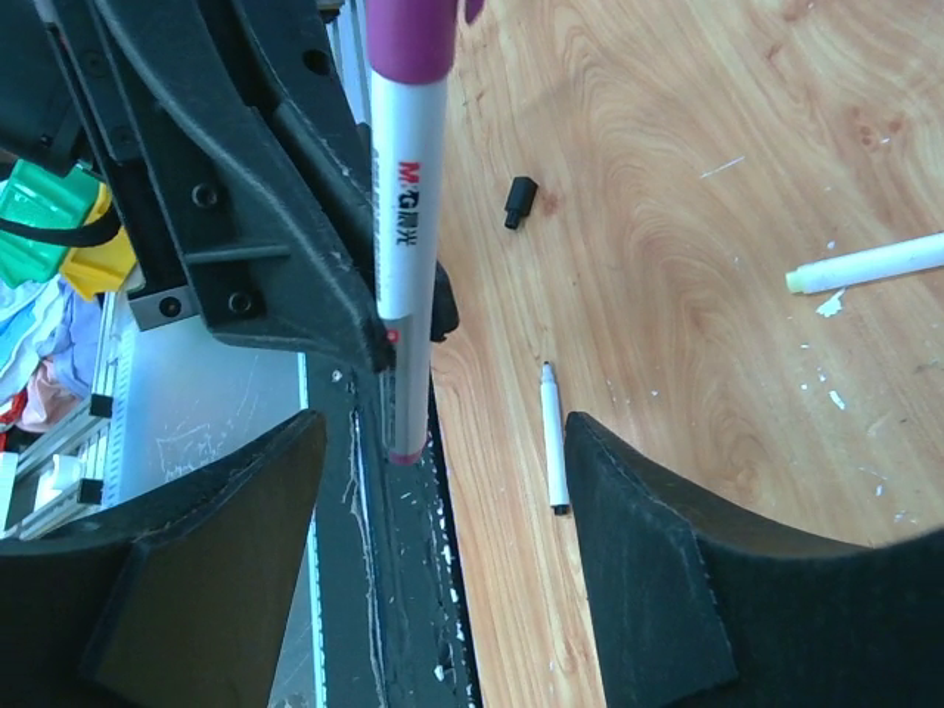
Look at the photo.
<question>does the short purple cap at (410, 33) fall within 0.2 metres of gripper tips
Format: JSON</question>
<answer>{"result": true}</answer>
